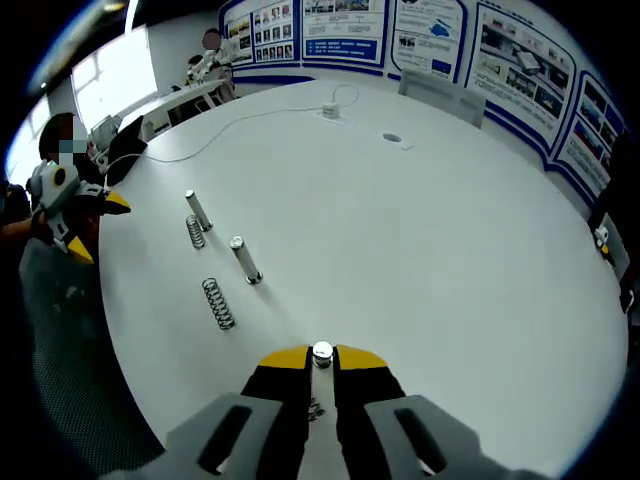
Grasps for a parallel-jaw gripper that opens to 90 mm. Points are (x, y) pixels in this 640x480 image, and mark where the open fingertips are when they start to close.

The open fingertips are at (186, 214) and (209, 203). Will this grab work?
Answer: Yes

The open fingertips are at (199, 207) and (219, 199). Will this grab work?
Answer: No

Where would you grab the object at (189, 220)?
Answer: [[188, 214], [208, 205]]

